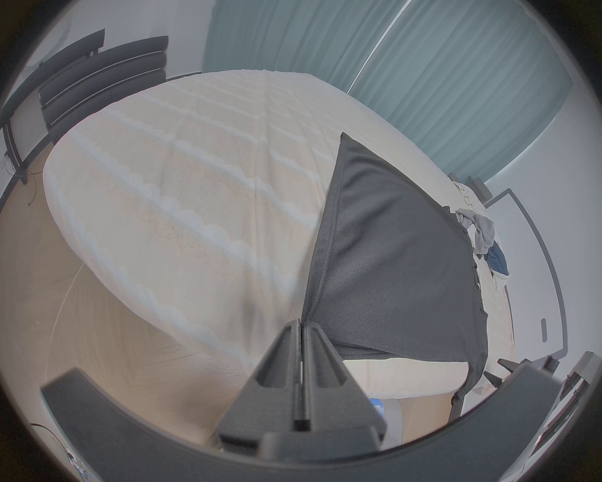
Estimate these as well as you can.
deeper of pixel (311, 244) and pixel (203, 273):
pixel (311, 244)
pixel (428, 149) distance to camera (inches):
46.4
3D dist pixel (311, 244) to pixel (428, 149) (inches):
71.5
pixel (418, 236) depth from viewpoint (inches):
9.6
